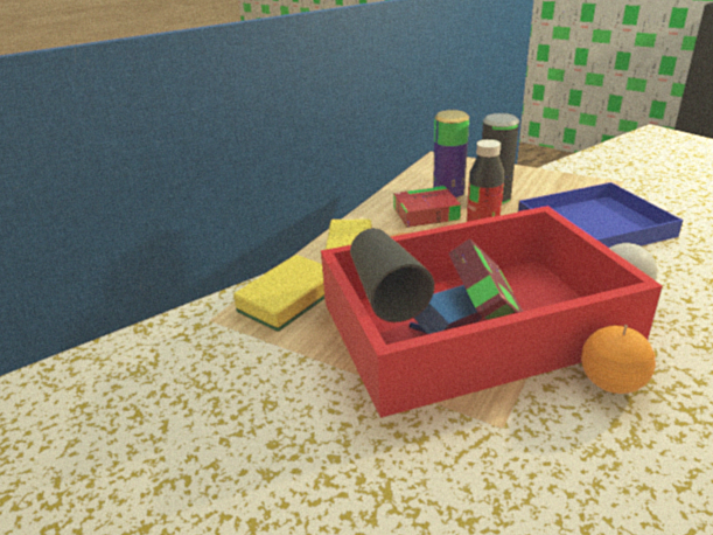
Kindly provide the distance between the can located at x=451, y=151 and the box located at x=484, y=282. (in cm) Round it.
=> 37 centimeters.
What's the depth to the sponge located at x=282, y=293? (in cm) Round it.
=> 68 centimeters.
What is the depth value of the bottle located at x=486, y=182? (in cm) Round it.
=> 78 centimeters.
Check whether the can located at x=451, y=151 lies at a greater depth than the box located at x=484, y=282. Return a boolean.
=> True
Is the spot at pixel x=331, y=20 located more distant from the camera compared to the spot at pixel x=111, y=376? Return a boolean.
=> True
